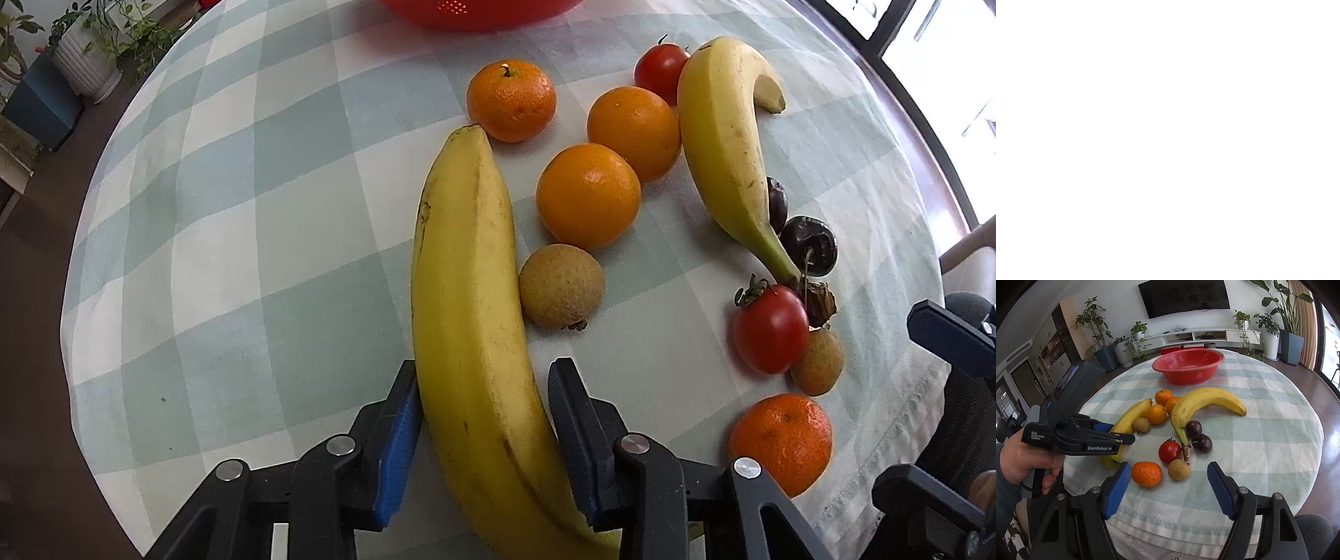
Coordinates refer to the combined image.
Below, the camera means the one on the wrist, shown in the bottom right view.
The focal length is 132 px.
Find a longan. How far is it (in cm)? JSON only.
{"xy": [1179, 469], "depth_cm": 15.2}
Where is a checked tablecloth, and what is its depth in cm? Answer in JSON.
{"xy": [1265, 452], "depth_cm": 15.3}
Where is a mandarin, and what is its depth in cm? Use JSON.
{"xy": [1146, 473], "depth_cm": 14.7}
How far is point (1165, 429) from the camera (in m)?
0.24
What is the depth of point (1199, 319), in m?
1.55
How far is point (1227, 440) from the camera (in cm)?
18.7
